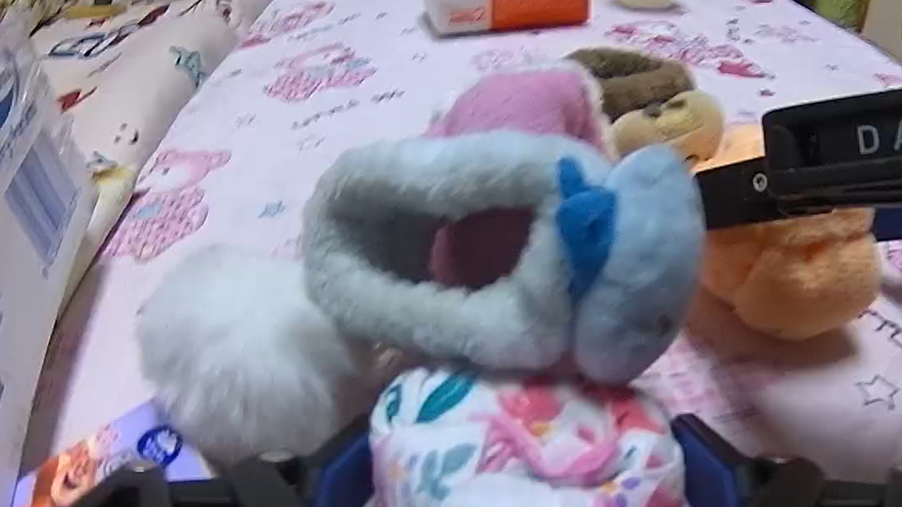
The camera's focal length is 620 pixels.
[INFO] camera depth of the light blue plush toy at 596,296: 111 millimeters
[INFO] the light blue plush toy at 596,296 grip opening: 47 millimeters
